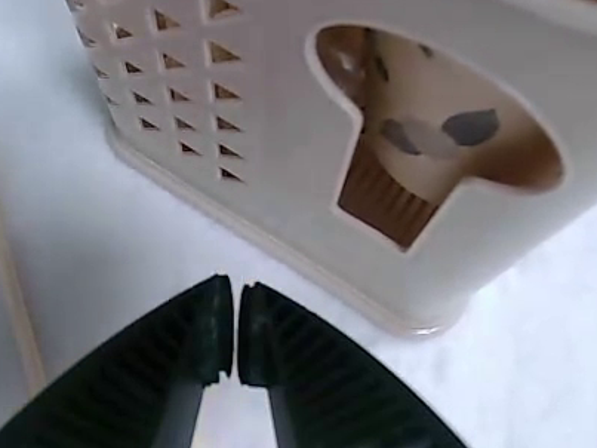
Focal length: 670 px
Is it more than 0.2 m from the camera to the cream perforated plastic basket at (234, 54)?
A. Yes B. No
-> B
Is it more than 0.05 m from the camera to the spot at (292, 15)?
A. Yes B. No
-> A
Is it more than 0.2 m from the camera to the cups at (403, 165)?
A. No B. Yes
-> A
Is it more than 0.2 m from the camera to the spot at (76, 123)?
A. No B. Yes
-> B
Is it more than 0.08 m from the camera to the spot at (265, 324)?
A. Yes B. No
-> A
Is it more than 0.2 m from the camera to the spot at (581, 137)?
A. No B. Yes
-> A
